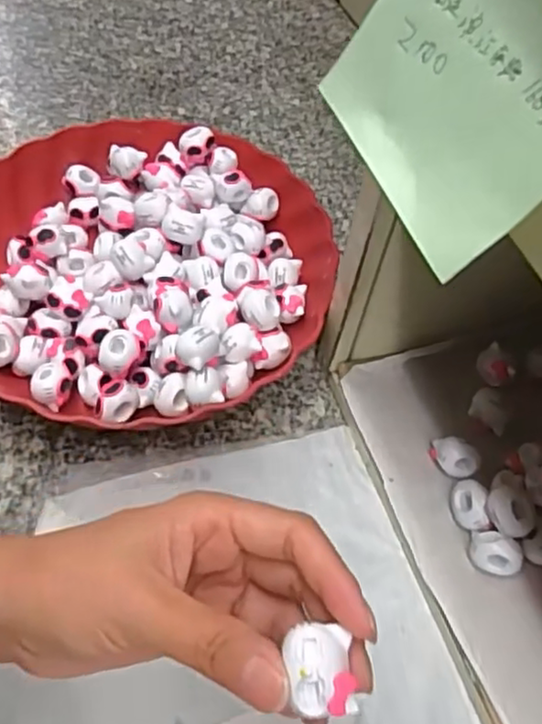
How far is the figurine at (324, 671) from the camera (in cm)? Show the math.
Edges: (318, 622), (318, 719)
Physical size ≈ 2.9 cm
Size in pixels = 719 − 622 = 97 px
Focal length ≈ 670 px
Distance from the camera = focal length × physical size / size in pixels = 670 × 2.9 / 97 = 20.0 cm
